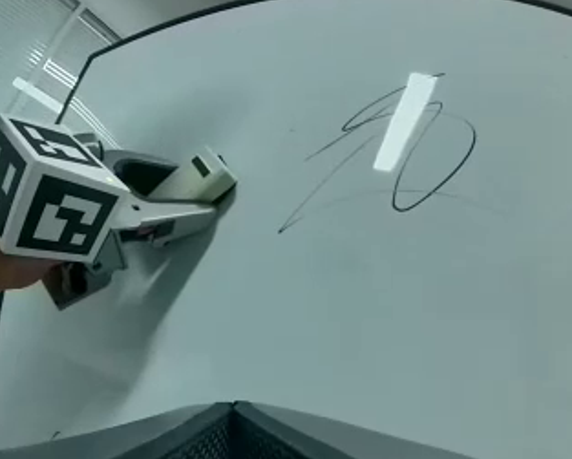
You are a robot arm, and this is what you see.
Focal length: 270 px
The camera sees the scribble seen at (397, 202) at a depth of 24.6 centimetres.
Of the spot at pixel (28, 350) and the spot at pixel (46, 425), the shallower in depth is the spot at pixel (46, 425).
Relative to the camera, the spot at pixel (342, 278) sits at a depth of 23.4 centimetres.
